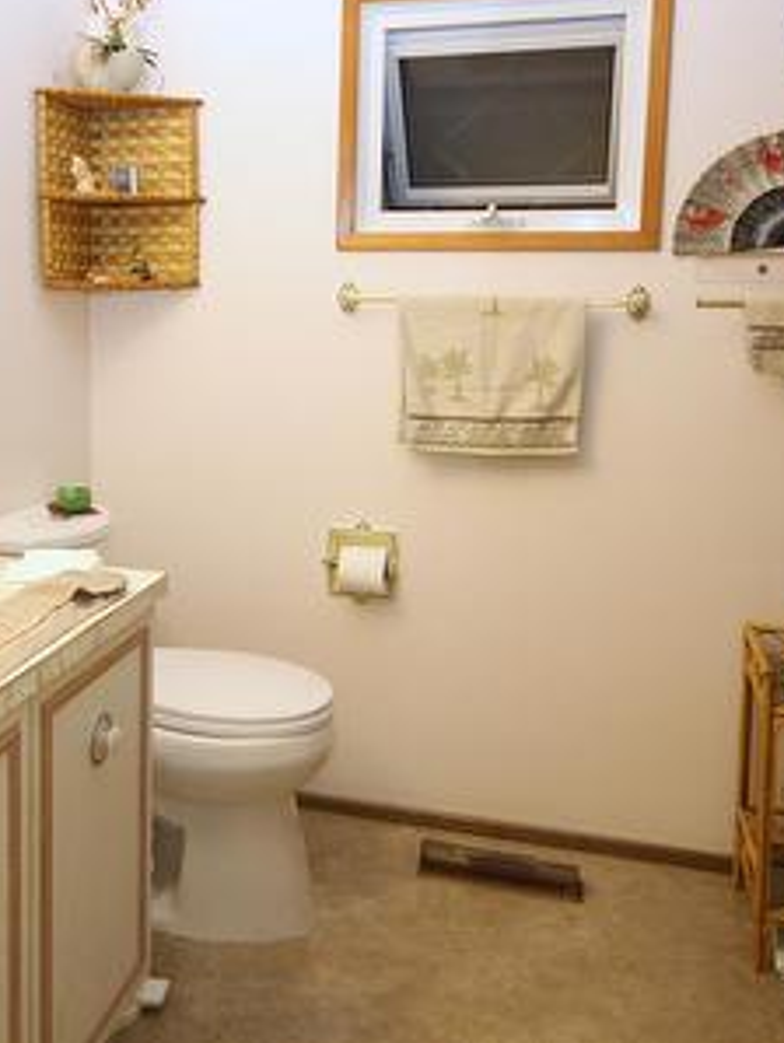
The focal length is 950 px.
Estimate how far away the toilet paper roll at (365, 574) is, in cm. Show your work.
Endpoints: (333, 570), (391, 570)
True size ≈ 13.9 cm
Apparent size = 391 − 333 = 58 px
Distance from the camera = focal length × true size / apparent size = 950 × 13.9 / 58 = 227.7 cm
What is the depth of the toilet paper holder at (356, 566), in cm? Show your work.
Endpoints: (361, 521), (361, 601)
True size ≈ 19.6 cm
Apparent size = 601 − 521 = 80 px
Distance from the camera = focal length × true size / apparent size = 950 × 19.6 / 80 = 232.8 cm
